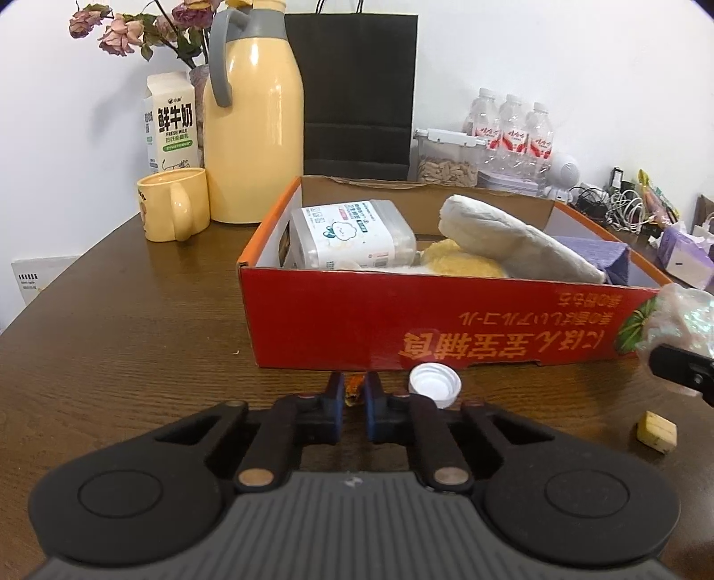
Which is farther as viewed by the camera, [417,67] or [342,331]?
[417,67]

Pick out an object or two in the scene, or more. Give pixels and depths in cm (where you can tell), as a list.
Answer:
- small orange scrap (354,389): 18.4 cm
- worktop (133,321): 23.3 cm
- tissue pack (687,258)
- milk carton (172,122): 40.5 cm
- white bottle cap (434,382): 18.4 cm
- red cardboard box (401,325): 18.0 cm

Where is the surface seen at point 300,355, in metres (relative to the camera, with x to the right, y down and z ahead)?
(-0.033, 0.034, 0.193)

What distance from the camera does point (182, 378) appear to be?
0.188 meters

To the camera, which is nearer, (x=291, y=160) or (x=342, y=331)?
(x=342, y=331)

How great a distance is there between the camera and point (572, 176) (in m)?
0.570

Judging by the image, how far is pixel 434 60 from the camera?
0.515 metres

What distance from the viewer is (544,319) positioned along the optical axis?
181 millimetres

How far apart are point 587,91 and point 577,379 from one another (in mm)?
731

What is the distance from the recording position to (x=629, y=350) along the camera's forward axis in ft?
0.675

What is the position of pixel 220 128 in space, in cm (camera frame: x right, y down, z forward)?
(-16.7, -21.0, 35.0)

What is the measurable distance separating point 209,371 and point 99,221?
75.3 centimetres

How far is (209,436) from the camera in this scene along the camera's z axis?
71mm

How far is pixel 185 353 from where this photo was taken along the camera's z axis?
207mm

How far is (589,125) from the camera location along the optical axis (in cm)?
56.2

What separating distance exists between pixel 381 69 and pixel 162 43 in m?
0.366

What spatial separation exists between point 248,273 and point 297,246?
0.278 ft
